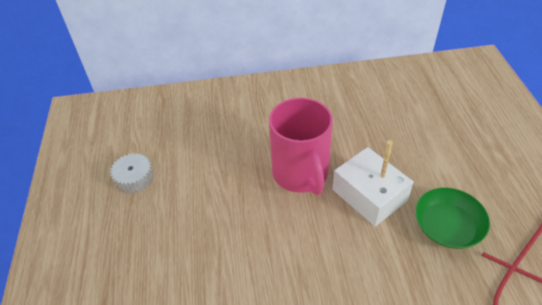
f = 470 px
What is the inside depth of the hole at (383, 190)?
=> 0.012 metres
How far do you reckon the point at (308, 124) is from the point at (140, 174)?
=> 0.241 metres
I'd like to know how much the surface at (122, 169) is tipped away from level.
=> 0°
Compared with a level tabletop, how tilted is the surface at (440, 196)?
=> 57°
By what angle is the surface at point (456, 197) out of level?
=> 58°
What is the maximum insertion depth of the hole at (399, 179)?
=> 0.004 metres
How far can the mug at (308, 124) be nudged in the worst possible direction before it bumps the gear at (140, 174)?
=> 0.168 metres
